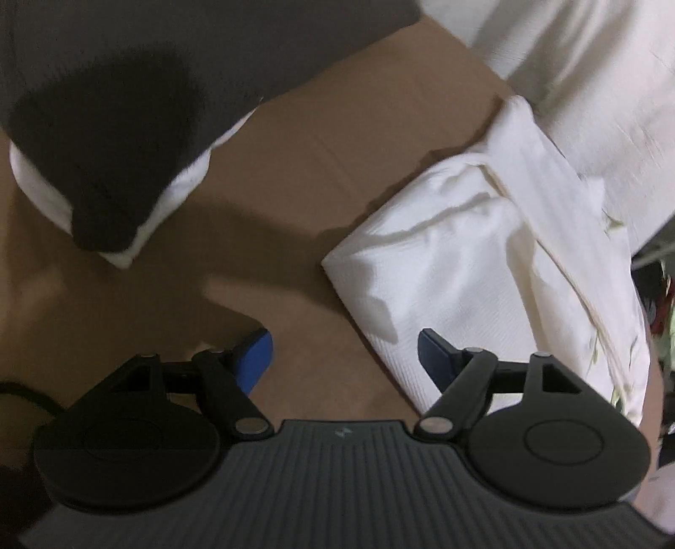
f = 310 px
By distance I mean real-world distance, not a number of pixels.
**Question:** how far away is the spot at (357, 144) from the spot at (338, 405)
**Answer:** about 16.1 centimeters

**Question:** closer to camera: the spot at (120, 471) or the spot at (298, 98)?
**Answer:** the spot at (120, 471)

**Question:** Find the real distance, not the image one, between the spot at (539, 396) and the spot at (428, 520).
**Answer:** about 4.7 centimeters

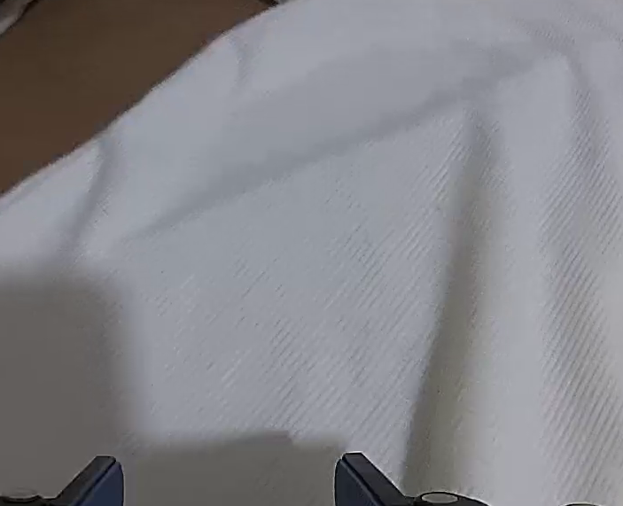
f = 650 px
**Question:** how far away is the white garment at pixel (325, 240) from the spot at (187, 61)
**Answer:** about 13.4 centimeters

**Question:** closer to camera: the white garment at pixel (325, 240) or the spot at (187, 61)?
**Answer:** the white garment at pixel (325, 240)

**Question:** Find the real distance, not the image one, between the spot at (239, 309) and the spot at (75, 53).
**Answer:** about 20.0 centimeters

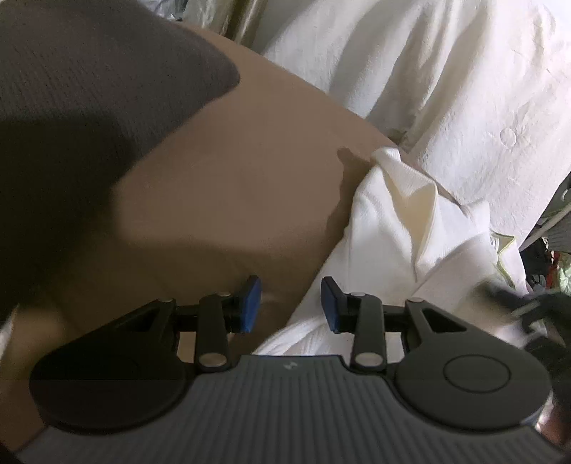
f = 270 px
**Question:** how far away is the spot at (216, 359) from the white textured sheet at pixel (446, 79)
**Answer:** about 52.8 centimeters

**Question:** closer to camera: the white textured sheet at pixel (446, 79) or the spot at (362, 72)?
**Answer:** the white textured sheet at pixel (446, 79)

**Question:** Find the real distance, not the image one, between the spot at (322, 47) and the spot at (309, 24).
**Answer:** about 6.1 centimeters

